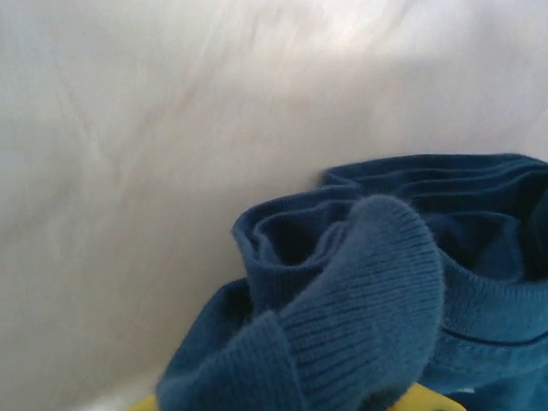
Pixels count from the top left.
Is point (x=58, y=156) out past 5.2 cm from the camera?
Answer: Yep
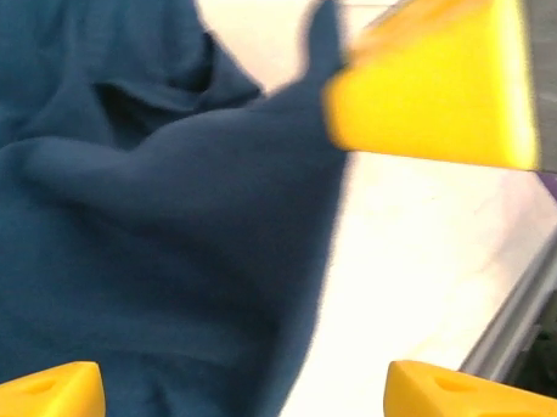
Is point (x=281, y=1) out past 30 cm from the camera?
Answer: Yep
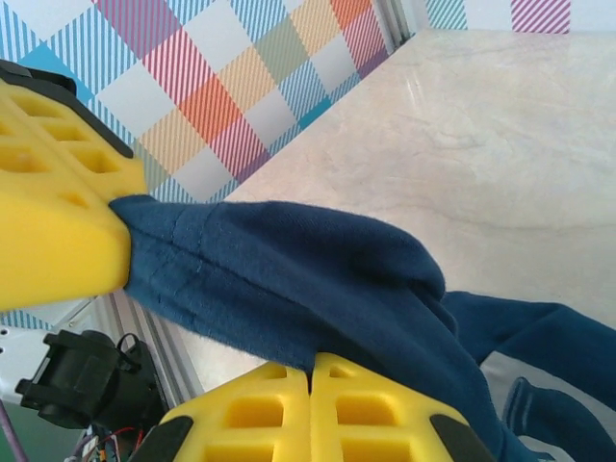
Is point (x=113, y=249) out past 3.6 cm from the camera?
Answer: Yep
